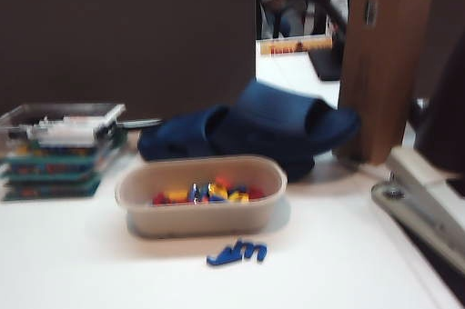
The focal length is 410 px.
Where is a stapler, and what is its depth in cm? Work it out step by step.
Location: (432, 213)
Opposite edges: (417, 233), (453, 190)
Span in pixels = √((453 − 417)² + (233 − 190)²) = 56 px
Real span ≈ 5.4 cm
Depth = focal length × real span / span in pixels = 410 × 5.4 / 56 = 39.5 cm
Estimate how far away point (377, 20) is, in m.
0.486
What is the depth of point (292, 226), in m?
0.463
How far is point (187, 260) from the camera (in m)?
0.427
